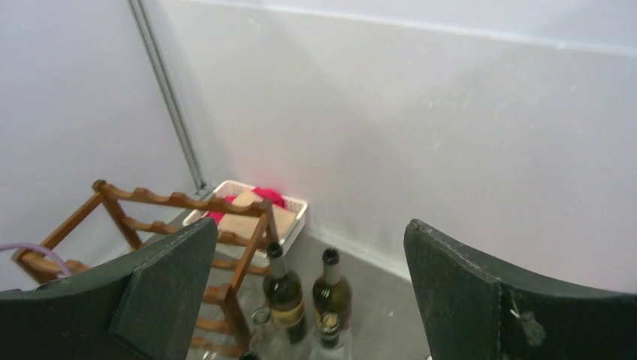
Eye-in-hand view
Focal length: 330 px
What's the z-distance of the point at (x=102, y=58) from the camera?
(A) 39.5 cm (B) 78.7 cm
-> B
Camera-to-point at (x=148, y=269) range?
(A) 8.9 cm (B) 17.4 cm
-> A
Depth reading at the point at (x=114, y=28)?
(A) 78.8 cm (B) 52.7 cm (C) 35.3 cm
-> A
